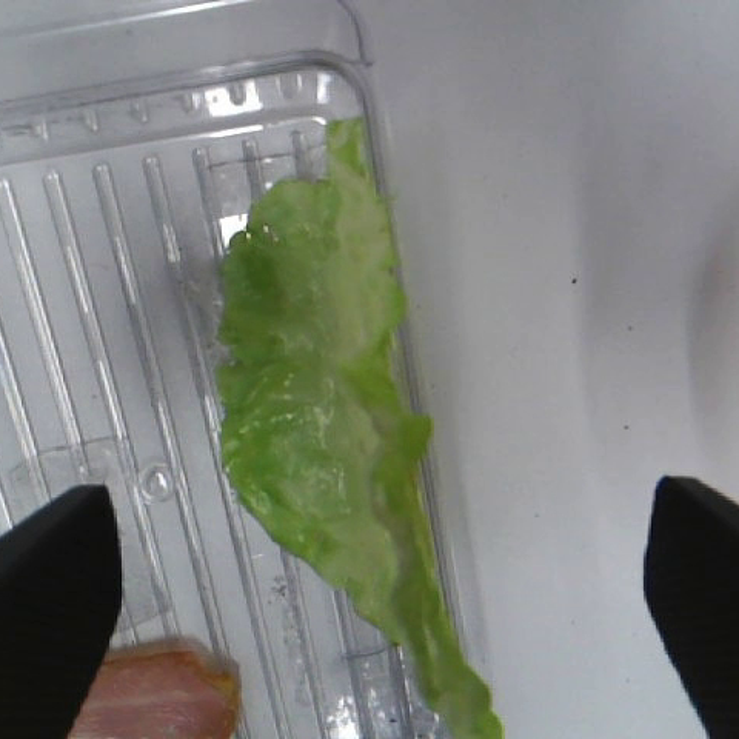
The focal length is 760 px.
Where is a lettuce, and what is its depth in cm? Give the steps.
Pixel: (316, 417)
Endpoints: (227, 473), (431, 427)
Size in pixels = √((431 - 227)² + (473 - 427)²) = 209 px
Real size ≈ 5.1 cm
Depth = focal length · real size / size in pixels = 760 · 5.1 / 209 = 18.5 cm
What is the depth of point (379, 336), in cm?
17.2
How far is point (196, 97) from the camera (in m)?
0.169
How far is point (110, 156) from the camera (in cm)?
17.1
